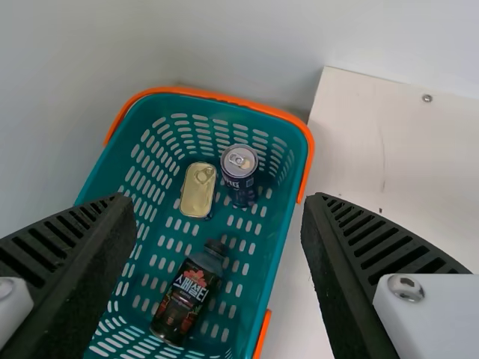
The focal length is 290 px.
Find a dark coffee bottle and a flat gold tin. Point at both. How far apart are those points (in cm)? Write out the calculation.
Dark coffee bottle: at (184, 298), depth ≈ 43.6 cm
Flat gold tin: at (197, 190), depth ≈ 51.8 cm
Gap across the image ≈ 15.7 cm
Depth gap = 51.8 - 43.6 = 8.2 cm
Straight-line distance = √(gap across the image² + depth gap²) = √(15.7² + 8.2²) = 17.7 cm
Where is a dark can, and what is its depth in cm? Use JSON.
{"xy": [239, 176], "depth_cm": 41.5}
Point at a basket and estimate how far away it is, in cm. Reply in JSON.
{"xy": [285, 224], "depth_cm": 33.1}
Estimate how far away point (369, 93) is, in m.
0.470
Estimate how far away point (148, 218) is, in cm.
51.1
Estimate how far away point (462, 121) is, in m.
0.441
